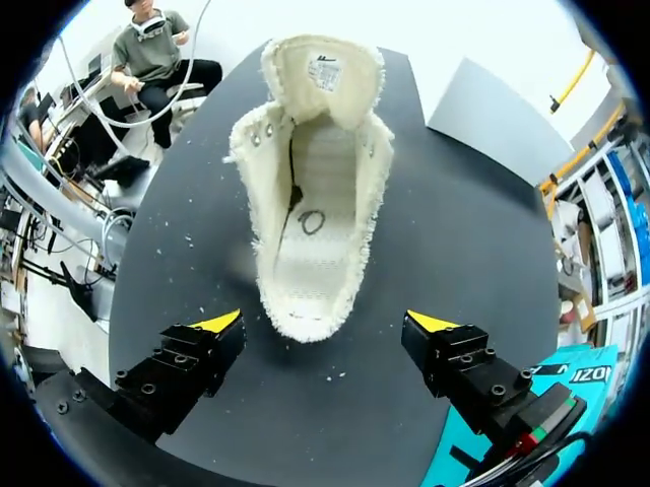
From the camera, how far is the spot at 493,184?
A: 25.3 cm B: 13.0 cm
A
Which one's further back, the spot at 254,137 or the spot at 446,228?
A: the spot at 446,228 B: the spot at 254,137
A
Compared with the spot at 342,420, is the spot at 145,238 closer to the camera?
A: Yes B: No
B
